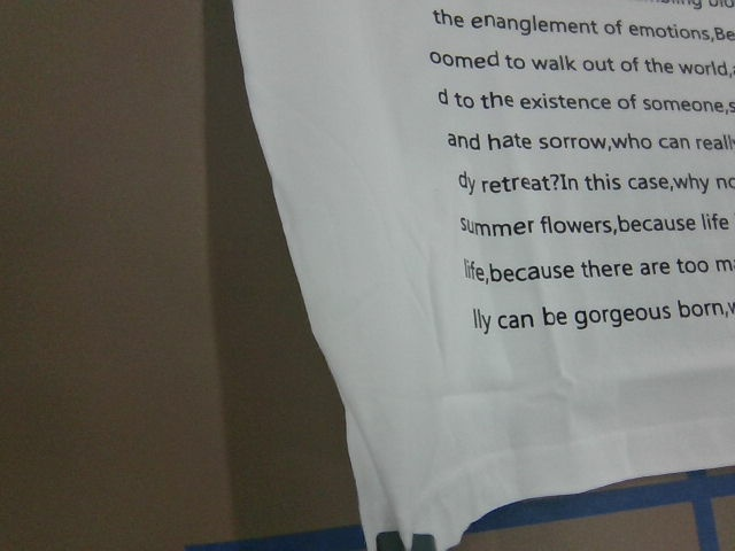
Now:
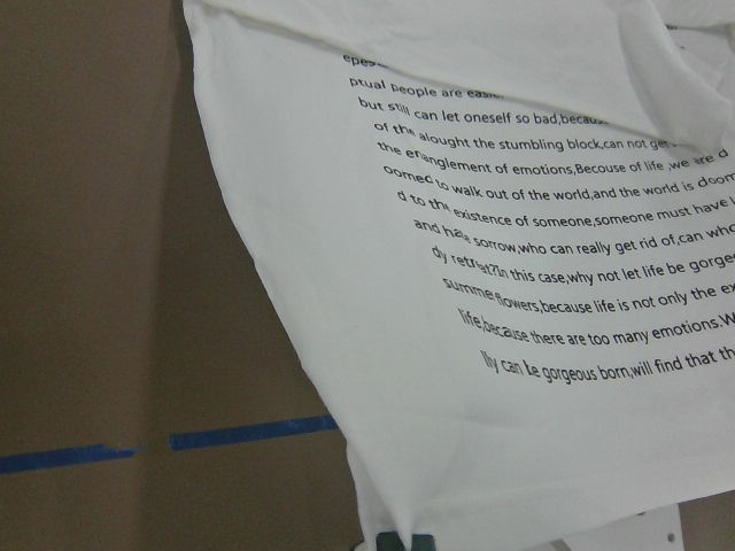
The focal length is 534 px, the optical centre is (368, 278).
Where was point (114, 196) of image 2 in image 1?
[119, 190]
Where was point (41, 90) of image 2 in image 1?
[29, 49]
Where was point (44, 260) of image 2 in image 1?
[18, 279]
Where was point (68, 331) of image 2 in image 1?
[46, 383]
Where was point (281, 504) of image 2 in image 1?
out of view
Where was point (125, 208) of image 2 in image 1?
[134, 206]
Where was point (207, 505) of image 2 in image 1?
out of view
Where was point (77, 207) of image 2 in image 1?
[68, 205]
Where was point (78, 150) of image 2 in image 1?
[73, 128]
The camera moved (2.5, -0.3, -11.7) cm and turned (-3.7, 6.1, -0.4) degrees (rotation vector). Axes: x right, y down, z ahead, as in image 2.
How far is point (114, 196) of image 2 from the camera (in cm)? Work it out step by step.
In image 1: (119, 190)
Lens distortion: small
With the camera's turn undone = (119, 190) rotated by (3.7, -6.1, 0.4) degrees = (43, 146)
Parallax in x = 43 - 114 = -71 px
Pixels from centre = 43 - 368 = -325 px
Depth = (focal length · move right - pixels from centre · move ahead) / parallax = (534 · 2.5 - (-325) · (-11.7)) / (-71) = (1335 - 3802.5) / (-71) = -2467.5 / (-71) = 34.8 cm
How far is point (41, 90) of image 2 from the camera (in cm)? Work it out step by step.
In image 1: (29, 49)
Lens distortion: small
With the camera's turn undone = (29, 49) rotated by (3.7, -6.1, 0.4) degrees = (-68, -17)
Parallax in x = -68 - 41 = -109 px
Pixels from centre = -68 - 368 = -436 px
Depth = (focal length · move right - pixels from centre · move ahead) / parallax = (534 · 2.5 - (-436) · (-11.7)) / (-109) = (1335 - 5101.2) / (-109) = -3766.2 / (-109) = 34.6 cm
